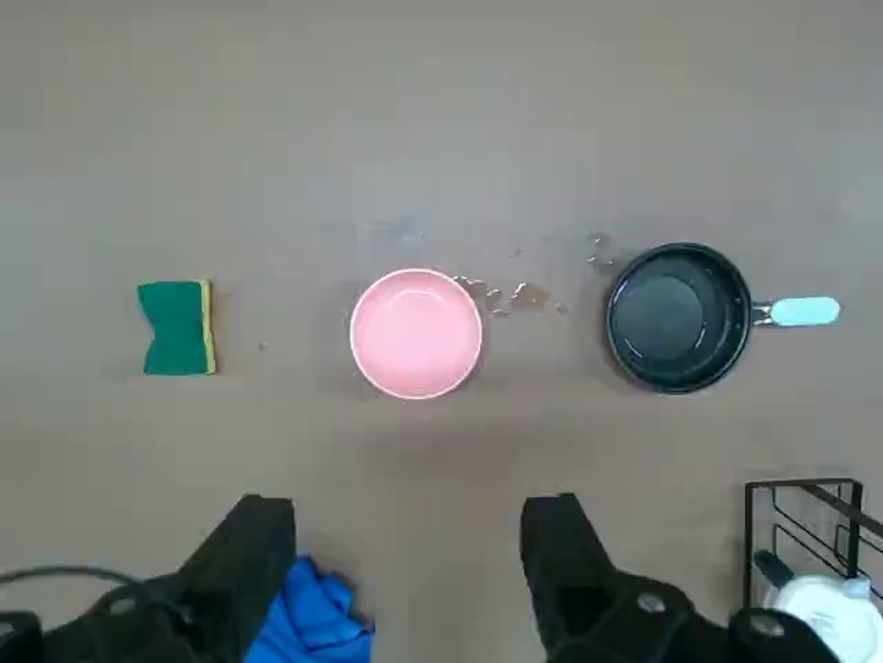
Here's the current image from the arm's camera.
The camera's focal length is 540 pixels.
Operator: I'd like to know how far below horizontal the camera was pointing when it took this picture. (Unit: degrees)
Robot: 84
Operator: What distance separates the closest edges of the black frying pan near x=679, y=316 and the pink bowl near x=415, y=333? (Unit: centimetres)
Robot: 13.8
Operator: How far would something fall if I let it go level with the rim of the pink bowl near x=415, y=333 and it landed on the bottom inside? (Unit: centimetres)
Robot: 3.0
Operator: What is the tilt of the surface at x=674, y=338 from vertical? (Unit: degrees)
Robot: 89
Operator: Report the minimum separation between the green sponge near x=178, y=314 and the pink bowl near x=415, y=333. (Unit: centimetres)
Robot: 16.0
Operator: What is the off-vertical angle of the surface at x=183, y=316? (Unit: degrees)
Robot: 88
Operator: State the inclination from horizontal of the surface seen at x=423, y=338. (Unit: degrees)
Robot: 1
